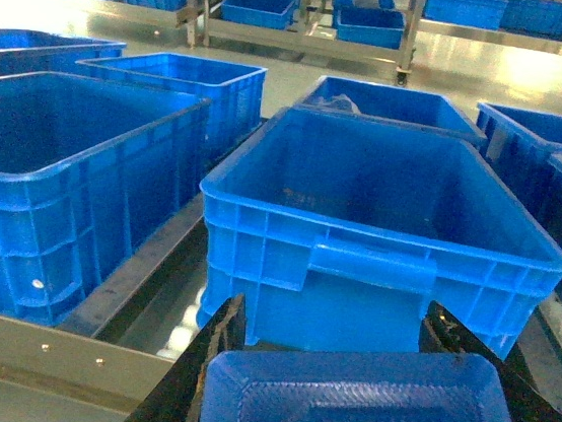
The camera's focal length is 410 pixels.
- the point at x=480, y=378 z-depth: 2.4 inches
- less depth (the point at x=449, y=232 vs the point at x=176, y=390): The point at x=176, y=390
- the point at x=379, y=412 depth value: 2.2 inches
